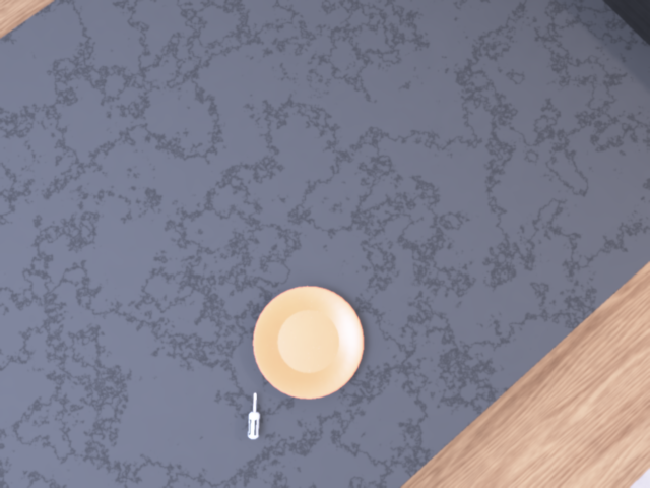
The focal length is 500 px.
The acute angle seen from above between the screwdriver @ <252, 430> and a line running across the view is 89 degrees.
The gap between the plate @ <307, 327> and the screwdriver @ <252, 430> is 31 millimeters.
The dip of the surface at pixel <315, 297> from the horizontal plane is 16 degrees.
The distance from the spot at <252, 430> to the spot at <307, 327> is 193 millimeters.
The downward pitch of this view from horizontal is 80 degrees.
